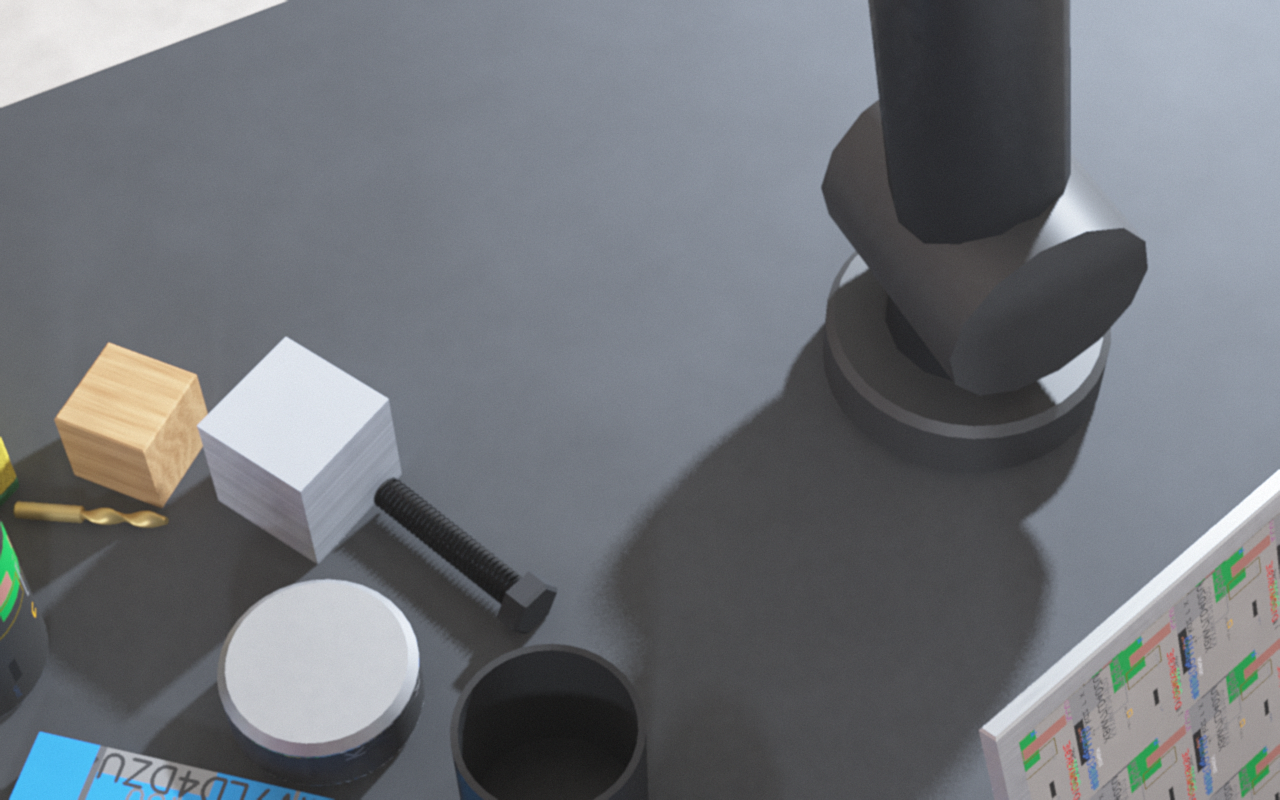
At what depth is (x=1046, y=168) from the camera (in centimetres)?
99.0

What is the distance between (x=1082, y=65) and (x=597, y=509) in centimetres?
36.7

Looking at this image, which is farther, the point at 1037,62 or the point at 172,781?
the point at 172,781

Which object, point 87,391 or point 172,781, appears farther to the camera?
point 87,391

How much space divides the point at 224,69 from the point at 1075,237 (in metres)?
0.49

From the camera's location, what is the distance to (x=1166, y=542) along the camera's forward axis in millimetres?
1092

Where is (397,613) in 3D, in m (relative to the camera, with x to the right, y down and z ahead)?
(-0.103, 0.091, 1.040)

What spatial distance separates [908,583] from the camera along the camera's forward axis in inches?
42.62

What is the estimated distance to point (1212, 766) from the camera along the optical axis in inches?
35.36

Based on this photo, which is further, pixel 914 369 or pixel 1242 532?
pixel 914 369

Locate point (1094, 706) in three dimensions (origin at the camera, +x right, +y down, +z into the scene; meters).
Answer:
(0.155, 0.104, 0.831)

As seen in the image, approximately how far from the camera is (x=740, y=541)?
3.599 ft

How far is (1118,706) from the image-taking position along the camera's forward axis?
841mm

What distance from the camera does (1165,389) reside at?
1141 millimetres

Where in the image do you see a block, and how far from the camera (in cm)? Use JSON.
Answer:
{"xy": [133, 424], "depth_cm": 108.4}

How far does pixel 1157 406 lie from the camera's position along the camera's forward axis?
1136 millimetres

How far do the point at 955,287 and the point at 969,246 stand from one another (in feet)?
0.06

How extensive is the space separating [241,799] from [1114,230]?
43.3 cm
